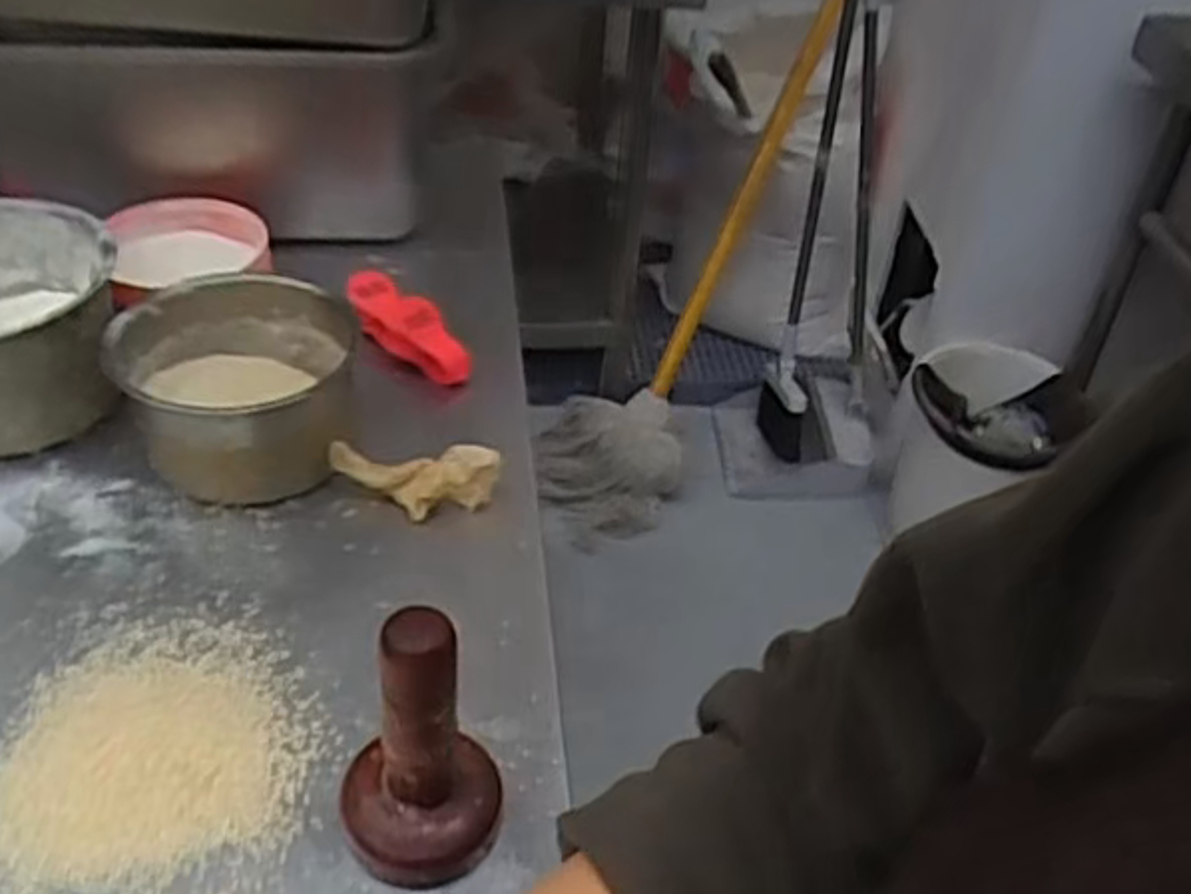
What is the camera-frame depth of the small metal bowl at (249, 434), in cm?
64.2
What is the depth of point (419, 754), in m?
0.420
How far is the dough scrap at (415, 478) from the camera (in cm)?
63.4
